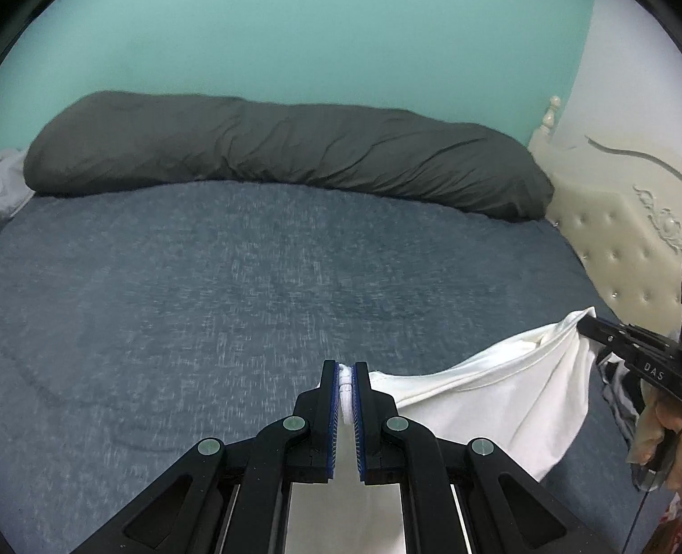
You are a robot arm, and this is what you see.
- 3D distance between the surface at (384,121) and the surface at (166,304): 77 cm
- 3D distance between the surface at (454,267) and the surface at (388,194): 29 cm
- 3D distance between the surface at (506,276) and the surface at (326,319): 49 cm
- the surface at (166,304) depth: 37 cm
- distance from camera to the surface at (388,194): 76 cm
